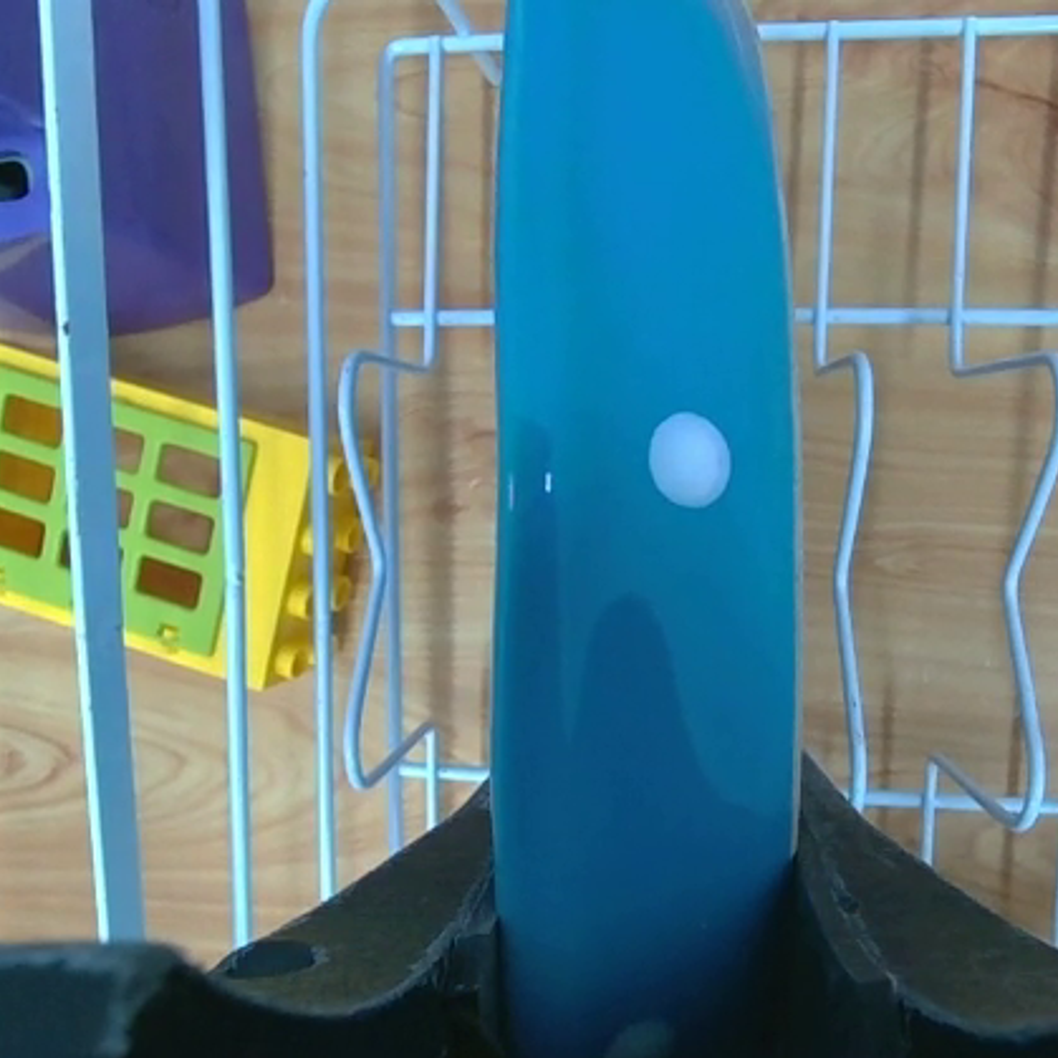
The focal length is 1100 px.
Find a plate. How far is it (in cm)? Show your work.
Location: (645, 506)
Endpoints: (499, 530), (797, 532)
Span in pixels = sqrt((797 - 499)**2 + (532 - 530)**2) = 298 px
Actual span ~ 2.5 cm
Distance from the camera = focal length * actual span / span in pixels = 1100 * 2.5 / 298 = 9.2 cm
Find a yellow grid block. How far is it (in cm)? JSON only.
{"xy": [150, 506], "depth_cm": 26.5}
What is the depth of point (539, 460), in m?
0.084
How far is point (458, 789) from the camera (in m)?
0.298
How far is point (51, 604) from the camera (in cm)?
27.3
